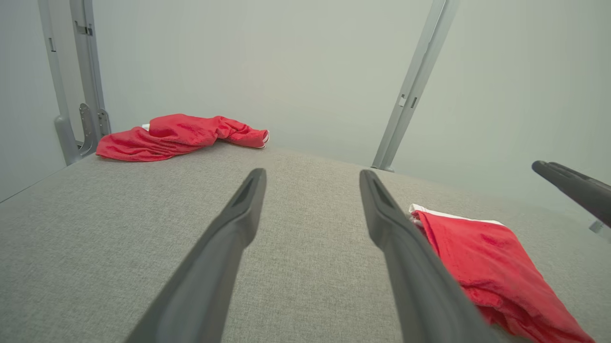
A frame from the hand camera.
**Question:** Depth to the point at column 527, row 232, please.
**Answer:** 40.1 cm

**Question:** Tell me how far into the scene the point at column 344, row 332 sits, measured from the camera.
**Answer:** 20.2 cm

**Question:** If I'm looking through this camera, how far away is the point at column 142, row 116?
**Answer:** 79.8 cm

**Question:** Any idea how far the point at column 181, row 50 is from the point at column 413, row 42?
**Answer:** 68.7 cm

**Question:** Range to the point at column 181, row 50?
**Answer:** 69.9 cm

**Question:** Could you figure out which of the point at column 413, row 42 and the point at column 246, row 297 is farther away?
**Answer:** the point at column 413, row 42

